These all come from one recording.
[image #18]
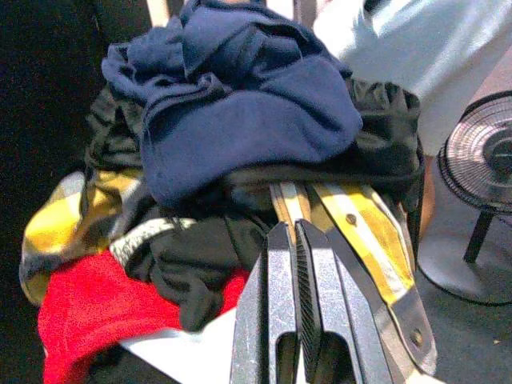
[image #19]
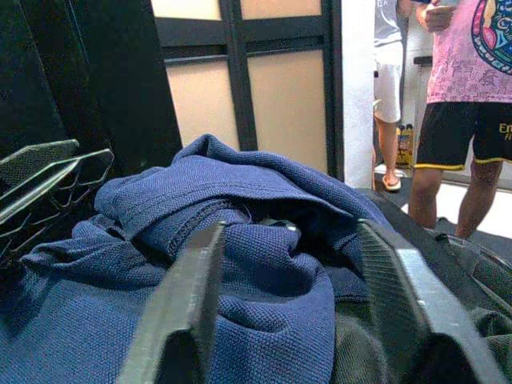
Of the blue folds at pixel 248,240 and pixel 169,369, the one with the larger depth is the blue folds at pixel 248,240.
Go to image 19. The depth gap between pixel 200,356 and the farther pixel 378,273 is 2.1 cm.
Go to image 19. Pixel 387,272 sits 8.6 cm from the camera.
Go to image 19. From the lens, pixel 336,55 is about 96.0 cm away.
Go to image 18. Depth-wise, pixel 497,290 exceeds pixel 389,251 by 74.4 cm.
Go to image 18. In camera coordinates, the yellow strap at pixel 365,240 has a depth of 23.1 cm.
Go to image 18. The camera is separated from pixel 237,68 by 26.0 cm.
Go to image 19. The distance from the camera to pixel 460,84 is 95.9 cm.
